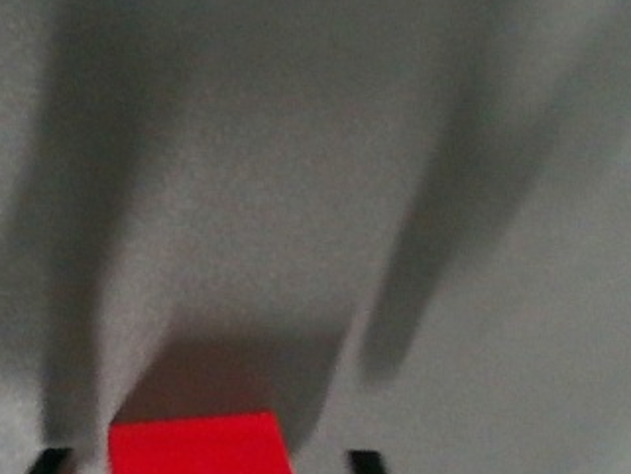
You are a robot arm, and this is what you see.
Checking the spot at pixel 179,12 against the spot at pixel 201,431, the farther from the camera turns out to be the spot at pixel 201,431.
The real-world distance between the spot at pixel 91,189 and the spot at pixel 240,321 is approximately 4cm.
Comparing the spot at pixel 462,408 and the spot at pixel 305,101, the smaller distance from the camera belongs to the spot at pixel 305,101.
The camera sees the spot at pixel 91,189 at a depth of 12cm.
